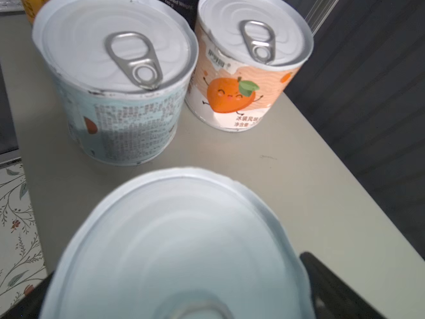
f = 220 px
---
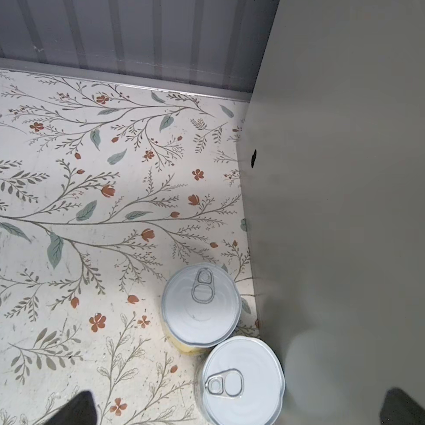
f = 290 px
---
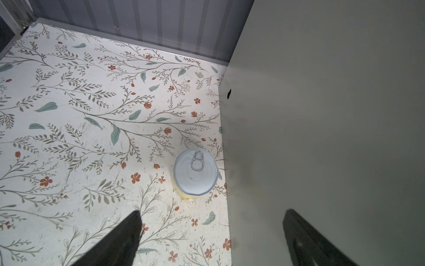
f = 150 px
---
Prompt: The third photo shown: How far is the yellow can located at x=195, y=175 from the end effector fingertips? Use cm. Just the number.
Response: 15.0

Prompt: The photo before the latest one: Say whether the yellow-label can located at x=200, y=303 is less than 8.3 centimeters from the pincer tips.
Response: no

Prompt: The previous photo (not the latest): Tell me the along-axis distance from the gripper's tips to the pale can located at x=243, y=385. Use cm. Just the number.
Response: 11.2

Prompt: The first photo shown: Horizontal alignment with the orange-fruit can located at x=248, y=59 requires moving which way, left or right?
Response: right

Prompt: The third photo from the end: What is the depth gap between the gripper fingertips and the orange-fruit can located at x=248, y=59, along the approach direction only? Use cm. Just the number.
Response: 6.1

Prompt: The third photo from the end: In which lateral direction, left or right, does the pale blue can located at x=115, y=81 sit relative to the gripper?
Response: left

